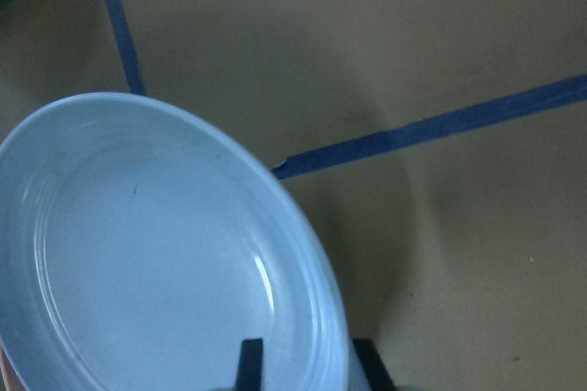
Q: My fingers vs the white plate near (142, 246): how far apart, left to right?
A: 7.8 cm to the left
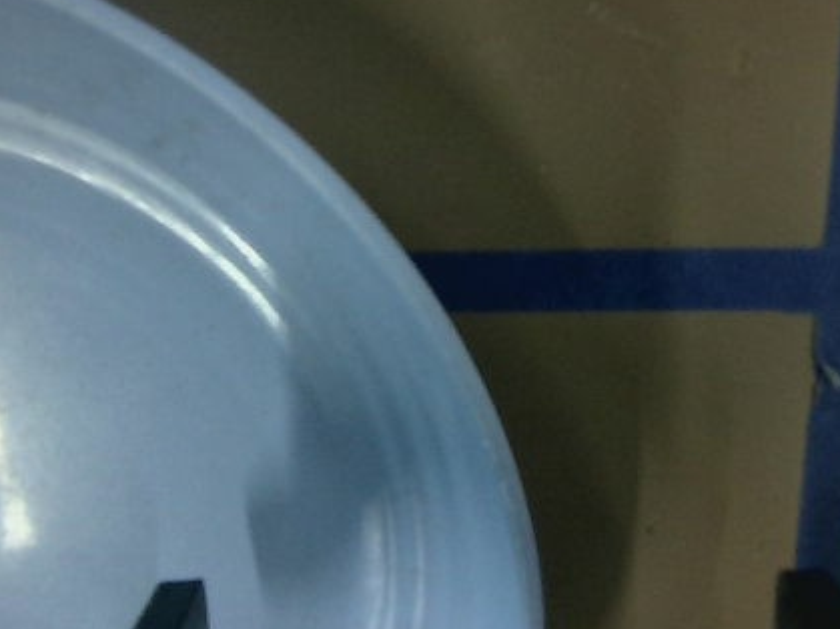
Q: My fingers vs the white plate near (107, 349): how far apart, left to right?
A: 6.1 cm to the left
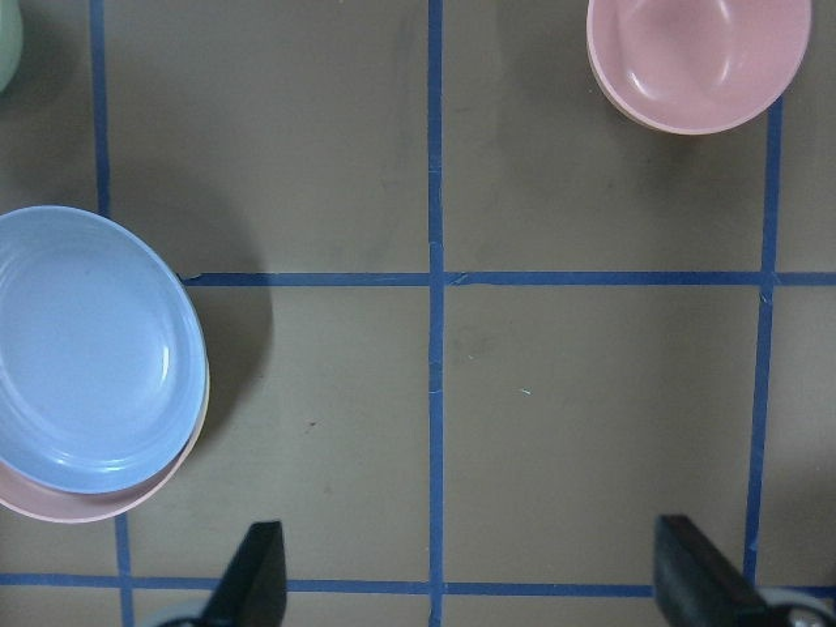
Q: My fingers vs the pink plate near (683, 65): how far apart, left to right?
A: 16.9 cm to the right
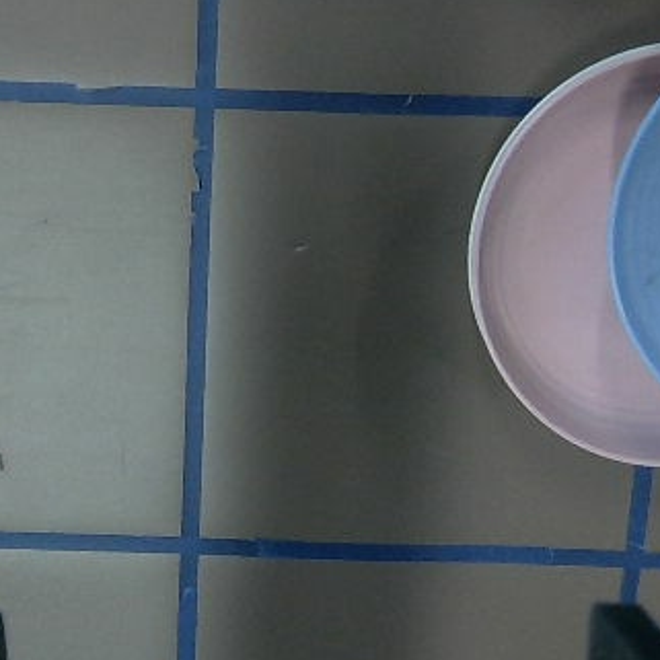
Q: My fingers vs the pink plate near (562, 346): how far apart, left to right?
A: 16.6 cm to the right
